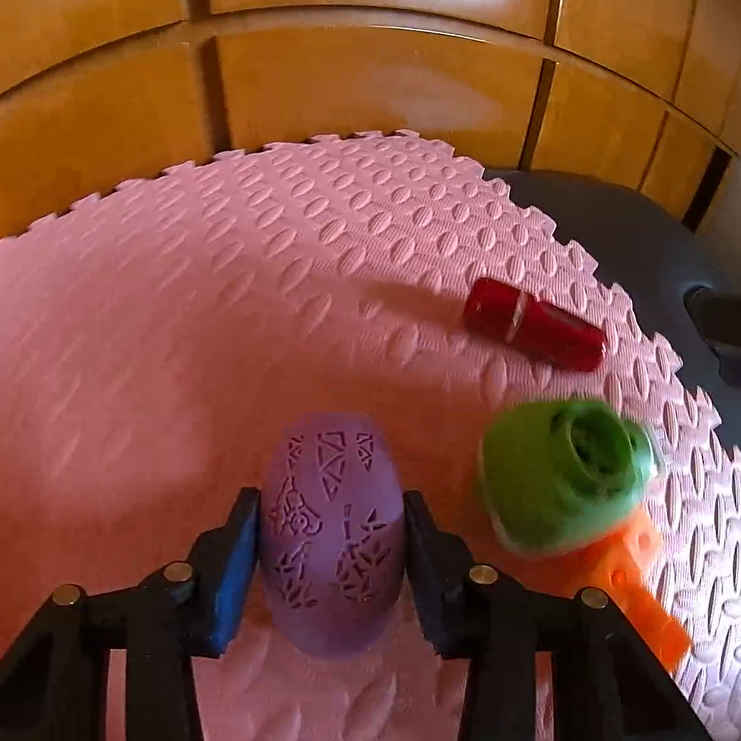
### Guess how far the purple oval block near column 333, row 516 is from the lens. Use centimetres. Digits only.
9.3

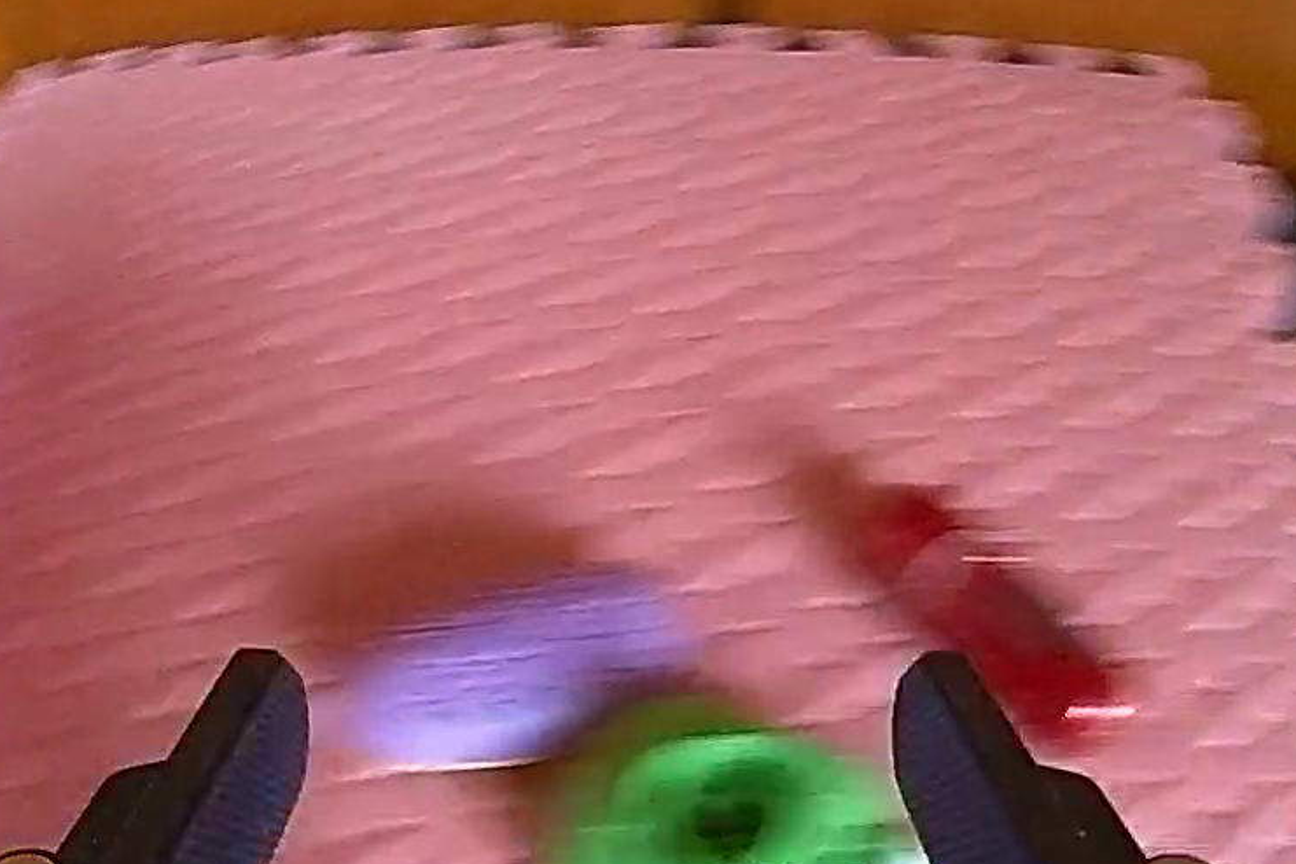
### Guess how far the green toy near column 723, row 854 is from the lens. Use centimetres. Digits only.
16.7

